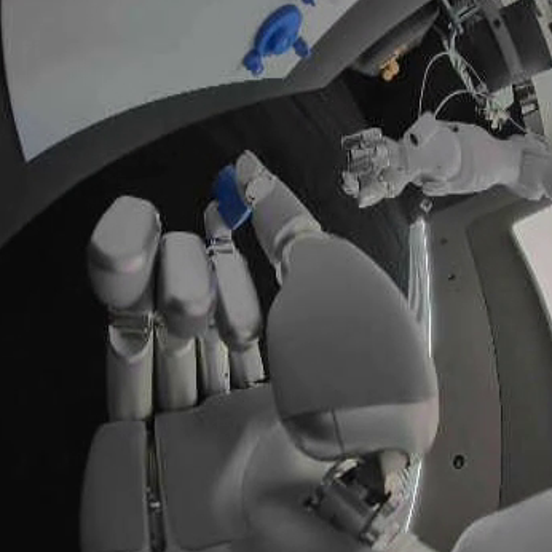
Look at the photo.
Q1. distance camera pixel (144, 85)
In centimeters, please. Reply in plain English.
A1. About 12.6 cm from the camera.

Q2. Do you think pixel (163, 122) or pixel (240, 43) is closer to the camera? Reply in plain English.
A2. Pixel (240, 43) is closer.

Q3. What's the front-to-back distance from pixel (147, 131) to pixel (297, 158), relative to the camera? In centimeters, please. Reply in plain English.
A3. 90.6 cm behind.

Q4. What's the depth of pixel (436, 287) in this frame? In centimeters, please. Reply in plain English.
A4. 195.4 cm or so.

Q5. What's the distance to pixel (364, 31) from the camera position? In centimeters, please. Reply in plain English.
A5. 34.7 cm from the camera.

